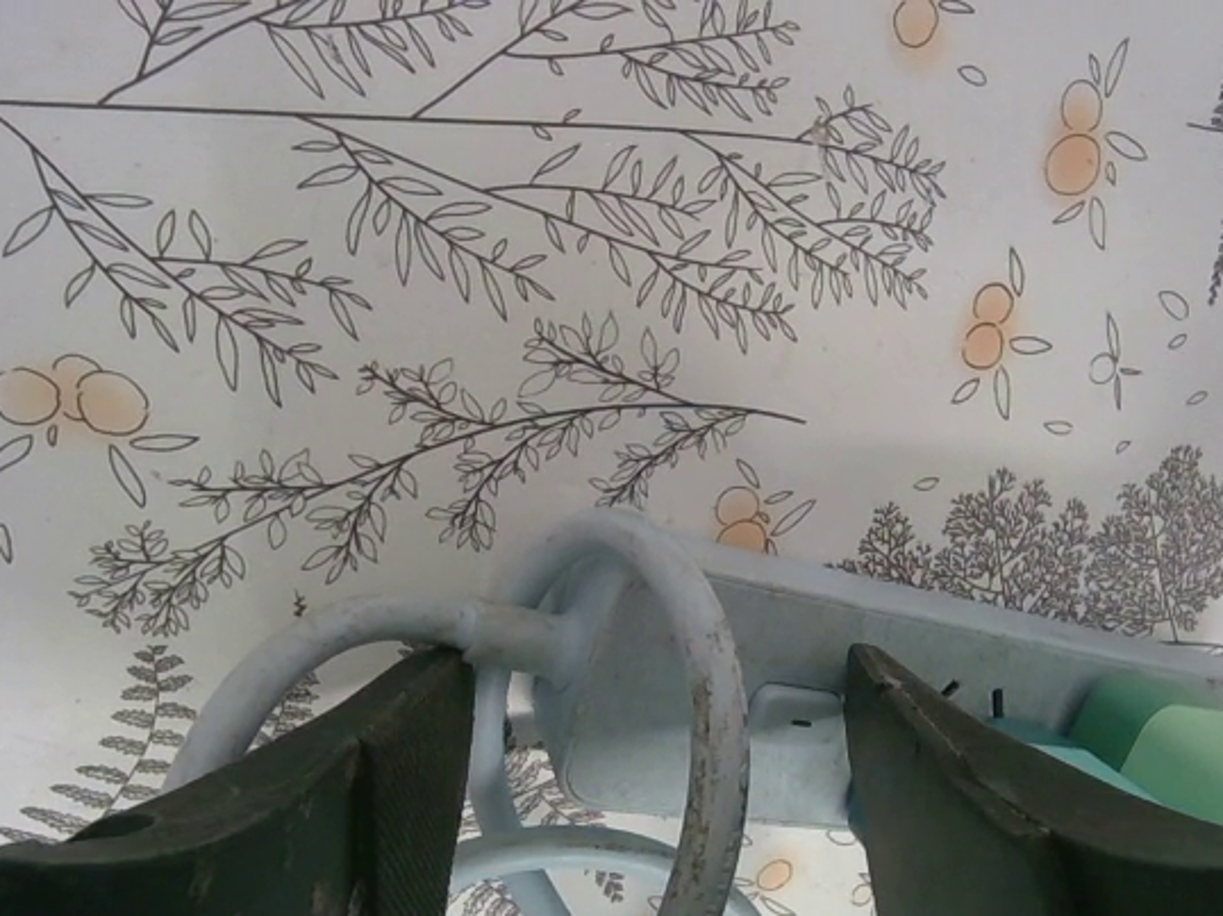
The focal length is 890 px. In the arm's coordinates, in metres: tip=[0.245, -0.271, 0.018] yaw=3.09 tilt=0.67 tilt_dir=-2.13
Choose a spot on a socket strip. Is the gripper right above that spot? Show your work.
Socket strip: at (805, 739)
Where the gripper would land: (655, 659)
Error right in the picture ≈ 0.025 m
Error up in the picture ≈ -0.016 m
Picture right, in the arm's axes = (cos(yaw), sin(yaw)) = (cos(3.09), sin(3.09)) = (-0.999, 0.052)
Picture up, in the arm's axes = (-sin(yaw), cos(yaw)) = (-0.052, -0.999)
Move = error right × picture right + error up × picture up = 0.025 × (-0.999, 0.052) + (-0.016) × (-0.052, -0.999) = (-0.024, 0.017) m
New position = tip + move = (0.245, -0.271) + (-0.024, 0.017) = (0.221, -0.254) m
Distance to move = √((-0.024)² + 0.017²) = 0.029 m
Lined up (within 0.02 m)? 0.029 ≥ 0.02, so no
